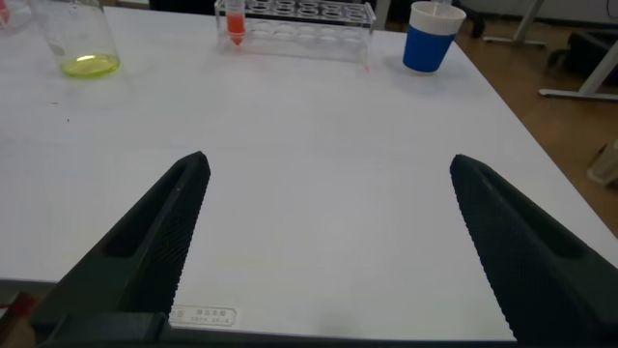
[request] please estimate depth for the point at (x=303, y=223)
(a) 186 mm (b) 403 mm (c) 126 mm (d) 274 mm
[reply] (d) 274 mm
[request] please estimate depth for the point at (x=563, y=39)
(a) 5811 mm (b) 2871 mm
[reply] (b) 2871 mm
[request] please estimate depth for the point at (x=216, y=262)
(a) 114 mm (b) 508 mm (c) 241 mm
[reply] (c) 241 mm
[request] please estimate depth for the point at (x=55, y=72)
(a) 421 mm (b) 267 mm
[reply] (a) 421 mm
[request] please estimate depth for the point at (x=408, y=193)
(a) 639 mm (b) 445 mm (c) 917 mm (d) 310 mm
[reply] (d) 310 mm
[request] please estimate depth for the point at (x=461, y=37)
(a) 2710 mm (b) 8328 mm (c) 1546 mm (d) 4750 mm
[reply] (a) 2710 mm
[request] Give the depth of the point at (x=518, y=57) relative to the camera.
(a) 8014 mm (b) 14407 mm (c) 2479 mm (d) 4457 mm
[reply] (c) 2479 mm
